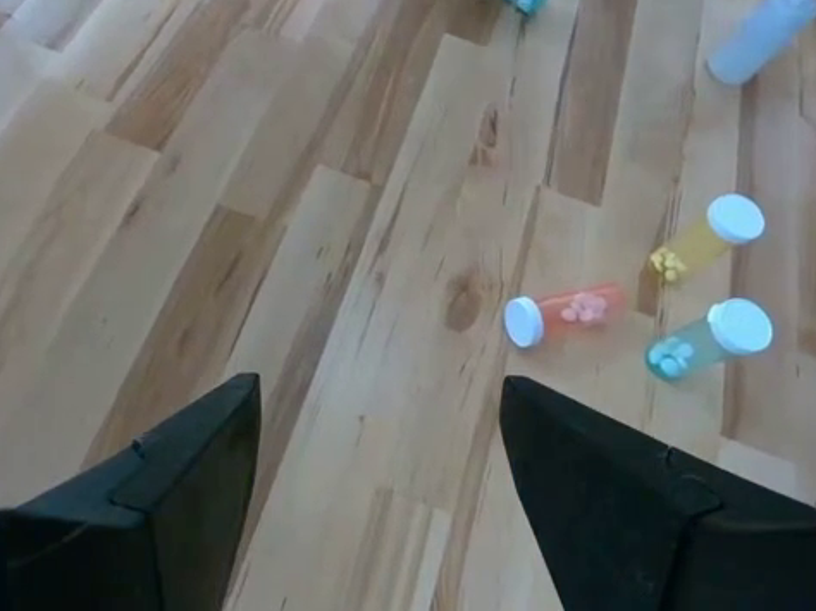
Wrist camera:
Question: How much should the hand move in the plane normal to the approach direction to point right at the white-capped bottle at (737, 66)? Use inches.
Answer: Right: 10.8 in, up: 3.2 in

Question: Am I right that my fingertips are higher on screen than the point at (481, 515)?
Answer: Yes

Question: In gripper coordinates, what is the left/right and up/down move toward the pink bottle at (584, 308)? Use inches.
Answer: Right: 5.1 in, down: 2.2 in

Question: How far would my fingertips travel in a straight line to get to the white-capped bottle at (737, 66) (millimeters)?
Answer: 442 mm

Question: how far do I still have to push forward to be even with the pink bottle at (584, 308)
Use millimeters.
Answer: 204 mm

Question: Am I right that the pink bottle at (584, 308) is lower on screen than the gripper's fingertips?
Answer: No

